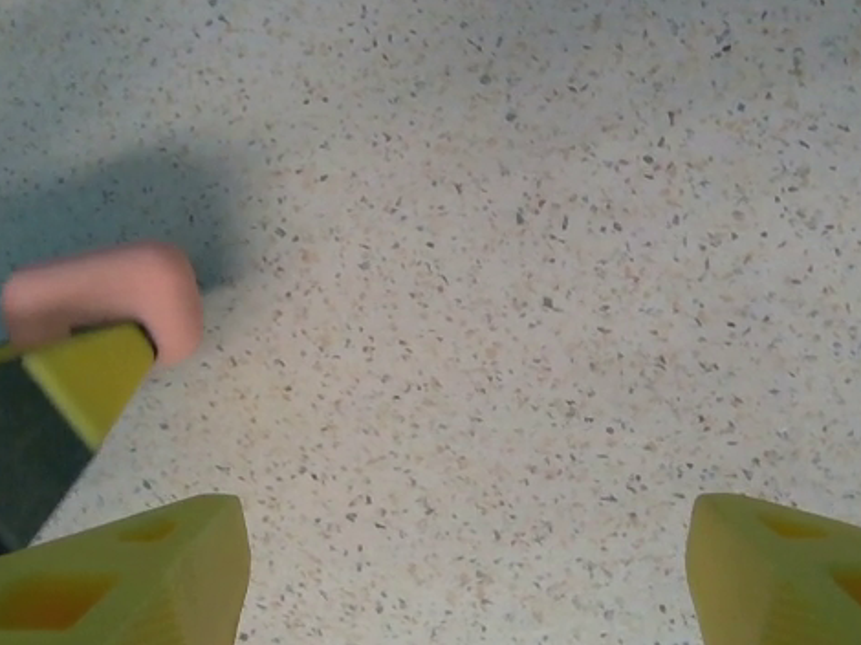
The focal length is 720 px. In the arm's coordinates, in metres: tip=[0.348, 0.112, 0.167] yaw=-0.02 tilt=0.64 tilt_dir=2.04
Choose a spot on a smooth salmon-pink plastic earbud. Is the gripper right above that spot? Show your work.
Smooth salmon-pink plastic earbud: at (141, 283)
Spot straight below the gripper: (619, 409)
Offset right in the image ≈ -0.146 m
Offset up in the image ≈ 0.043 m
Image right, in the arm's axes = (cos(yaw), sin(yaw)) = (cos(-0.02), sin(-0.02)) = (1.000, -0.020)
Image up, in the arm's axes = (-sin(yaw), cos(yaw)) = (0.020, 1.000)
Move = offset right × image right + offset up × image up = -0.146 × (1.000, -0.020) + 0.043 × (0.020, 1.000) = (-0.145, 0.046) m
Goal = tip + move = (0.348, 0.112) + (-0.145, 0.046) = (0.203, 0.158) m
Distance to move = √((-0.145)² + 0.046²) = 0.152 m
Lined up (within 0.02 m)? 0.152 ≥ 0.02, so no
